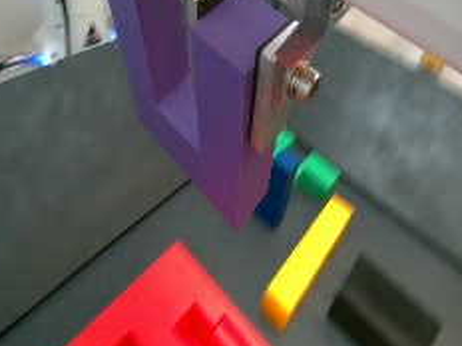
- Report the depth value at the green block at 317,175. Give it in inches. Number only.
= 22.1
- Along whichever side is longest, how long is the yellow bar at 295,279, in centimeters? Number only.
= 20.3
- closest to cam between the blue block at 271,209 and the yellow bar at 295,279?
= yellow bar
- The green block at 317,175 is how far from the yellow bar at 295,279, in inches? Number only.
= 7.5
